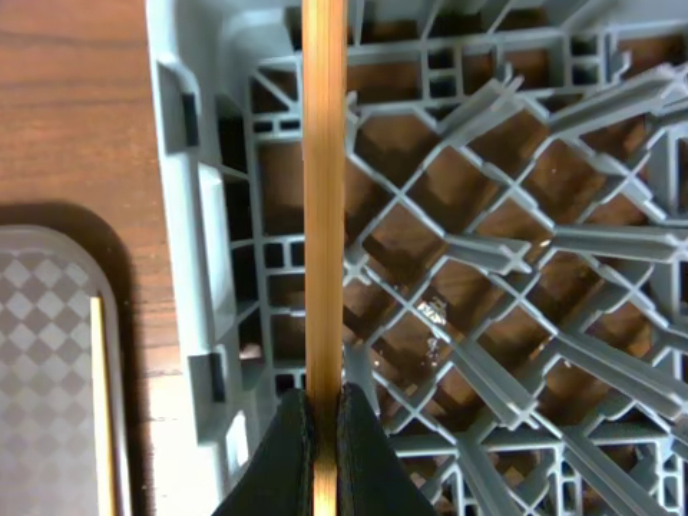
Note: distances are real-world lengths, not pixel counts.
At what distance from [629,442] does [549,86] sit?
182 mm

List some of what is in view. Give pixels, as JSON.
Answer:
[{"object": "chopstick", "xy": [321, 172]}]

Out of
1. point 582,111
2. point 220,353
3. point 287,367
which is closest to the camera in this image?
point 220,353

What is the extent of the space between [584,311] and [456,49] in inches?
5.66

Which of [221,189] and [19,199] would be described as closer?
[221,189]

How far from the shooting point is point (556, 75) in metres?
0.230

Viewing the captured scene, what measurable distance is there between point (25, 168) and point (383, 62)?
20.0cm

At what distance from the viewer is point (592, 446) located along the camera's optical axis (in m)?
0.233

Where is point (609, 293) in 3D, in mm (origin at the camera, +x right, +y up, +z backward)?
(130, -17, -236)

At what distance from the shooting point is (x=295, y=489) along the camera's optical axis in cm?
6.1

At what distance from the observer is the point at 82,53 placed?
23.7cm

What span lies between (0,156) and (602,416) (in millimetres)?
344

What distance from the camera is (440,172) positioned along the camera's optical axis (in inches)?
9.64

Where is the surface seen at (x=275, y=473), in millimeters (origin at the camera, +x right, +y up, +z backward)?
(-9, -29, -63)

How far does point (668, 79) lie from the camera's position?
0.505 feet

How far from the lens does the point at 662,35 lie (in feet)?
0.762

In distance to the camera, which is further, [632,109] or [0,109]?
[0,109]

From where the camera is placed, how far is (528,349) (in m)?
0.253
